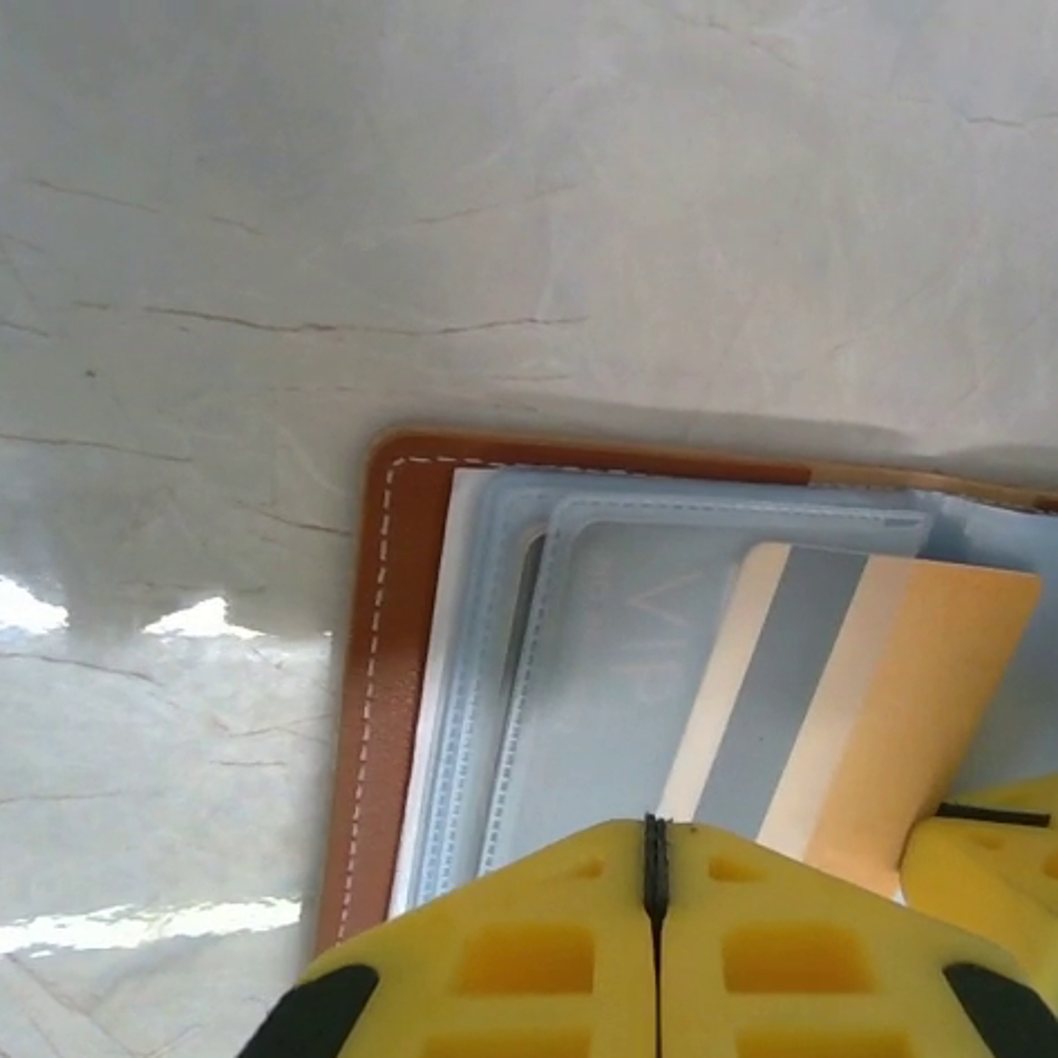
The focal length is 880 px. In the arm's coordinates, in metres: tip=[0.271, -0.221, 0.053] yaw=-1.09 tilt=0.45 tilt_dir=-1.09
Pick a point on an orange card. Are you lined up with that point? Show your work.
Orange card: pixel (911, 696)
Spot straight below the gripper: (552, 703)
Offset right in the picture ~ 0.055 m
Offset up in the picture ~ -0.011 m
Picture right, in the arm's axes = (cos(yaw), sin(yaw)) = (cos(-1.09), sin(-1.09)) = (0.462, -0.887)
Picture up, in the arm's axes = (-sin(yaw), cos(yaw)) = (0.887, 0.462)
Move = offset right * picture right + offset up * picture up = 0.055 * (0.462, -0.887) + (-0.011) * (0.887, 0.462) = (0.016, -0.054) m
Goal = tip + move = (0.271, -0.221) + (0.016, -0.054) = (0.287, -0.275) m
Distance to move = sqrt(0.016**2 + (-0.054)**2) = 0.056 m
Lined up (within 0.02 m)? 0.056 >= 0.02, so no
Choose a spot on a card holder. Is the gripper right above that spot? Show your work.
Card holder: pixel (363, 716)
Spot straight below the gripper: (552, 703)
Offset right in the picture ~ -0.024 m
Offset up in the picture ~ 0.004 m
Picture right, in the arm's axes = (cos(yaw), sin(yaw)) = (cos(-1.09), sin(-1.09)) = (0.462, -0.887)
Picture up, in the arm's axes = (-sin(yaw), cos(yaw)) = (0.887, 0.462)
Move = offset right * picture right + offset up * picture up = -0.024 * (0.462, -0.887) + 0.004 * (0.887, 0.462) = (-0.008, 0.023) m
Goal = tip + move = (0.271, -0.221) + (-0.008, 0.023) = (0.263, -0.198) m
Distance to move = sqrt((-0.008)**2 + 0.023**2) = 0.024 m
Lined up (within 0.02 m)? 0.024 >= 0.02, so no
